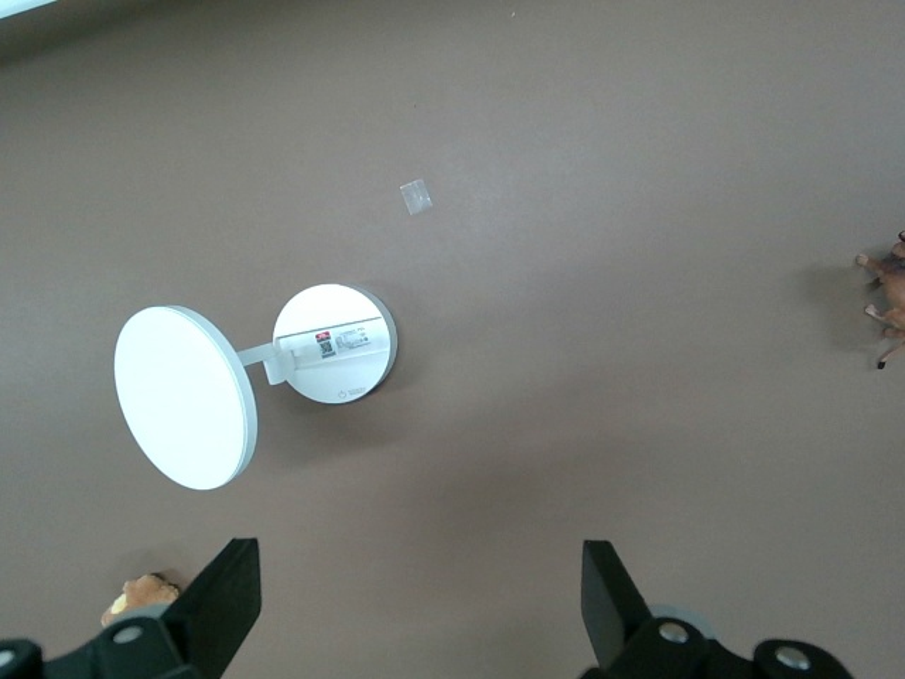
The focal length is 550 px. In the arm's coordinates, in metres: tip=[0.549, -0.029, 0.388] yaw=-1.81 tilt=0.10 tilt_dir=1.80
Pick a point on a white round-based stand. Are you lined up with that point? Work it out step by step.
White round-based stand: pixel (335, 344)
Spot straight below the gripper: (481, 355)
Gap right in the picture: about -0.142 m
Gap up in the picture: about 0.017 m
Picture right, in the arm's axes = (cos(yaw), sin(yaw)) = (cos(-1.81), sin(-1.81)) = (-0.237, -0.972)
Picture up, in the arm's axes = (-sin(yaw), cos(yaw)) = (0.972, -0.237)
Move = gap right * picture right + gap up * picture up = -0.142 * (-0.237, -0.972) + 0.017 * (0.972, -0.237) = (0.050, 0.134) m
New position = tip + move = (0.549, -0.029) + (0.050, 0.134) = (0.599, 0.105) m
Length of the move = sqrt(0.050^2 + 0.134^2) = 0.143 m
Lined up (within 0.02 m)? 0.143 >= 0.02, so no
